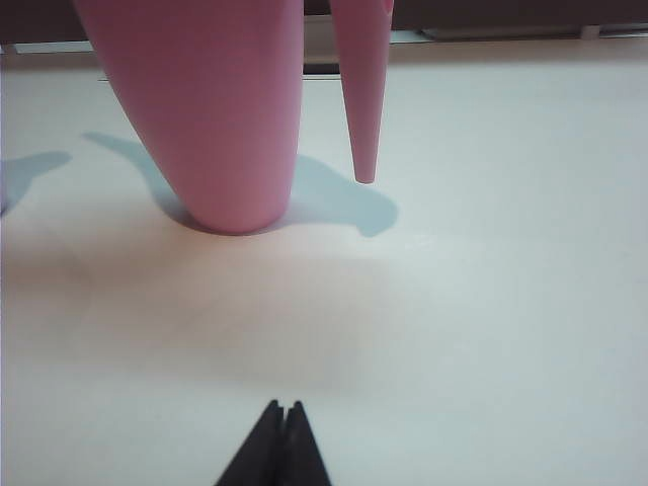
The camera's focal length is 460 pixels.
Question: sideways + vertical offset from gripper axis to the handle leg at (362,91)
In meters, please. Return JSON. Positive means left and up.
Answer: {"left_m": -0.023, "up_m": 0.019}

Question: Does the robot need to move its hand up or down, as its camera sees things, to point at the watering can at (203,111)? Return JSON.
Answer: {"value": "up"}

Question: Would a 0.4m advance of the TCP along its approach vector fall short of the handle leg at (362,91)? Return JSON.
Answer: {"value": false}

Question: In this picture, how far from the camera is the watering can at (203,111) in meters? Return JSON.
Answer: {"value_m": 0.242}

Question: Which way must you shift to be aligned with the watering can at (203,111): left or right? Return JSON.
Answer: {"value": "left"}

